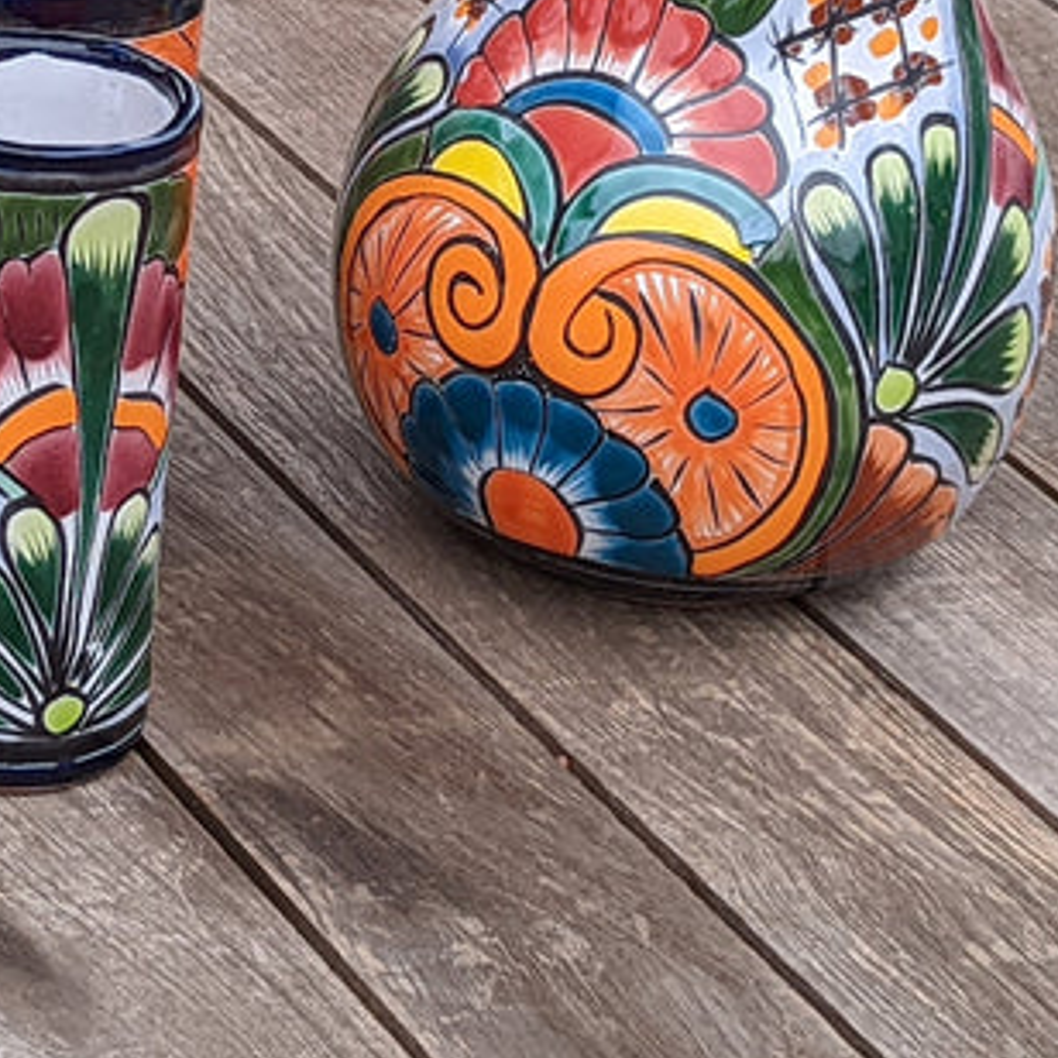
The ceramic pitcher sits 1.204m from the camera.
